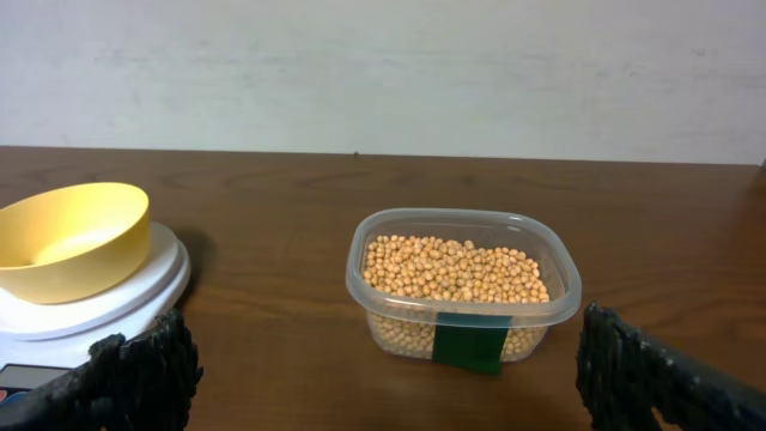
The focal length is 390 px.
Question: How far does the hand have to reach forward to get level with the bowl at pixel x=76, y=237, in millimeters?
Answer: 223

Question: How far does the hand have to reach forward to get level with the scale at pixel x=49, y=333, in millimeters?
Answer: 140

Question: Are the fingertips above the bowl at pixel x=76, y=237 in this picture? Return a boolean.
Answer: false

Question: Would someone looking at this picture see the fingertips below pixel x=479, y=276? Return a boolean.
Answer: true

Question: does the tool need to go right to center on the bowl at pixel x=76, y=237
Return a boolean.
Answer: false

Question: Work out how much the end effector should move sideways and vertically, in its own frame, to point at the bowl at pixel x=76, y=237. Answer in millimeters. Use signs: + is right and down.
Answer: -266, 87

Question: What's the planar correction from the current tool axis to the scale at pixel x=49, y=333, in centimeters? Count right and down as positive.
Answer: -23.5, 12.0

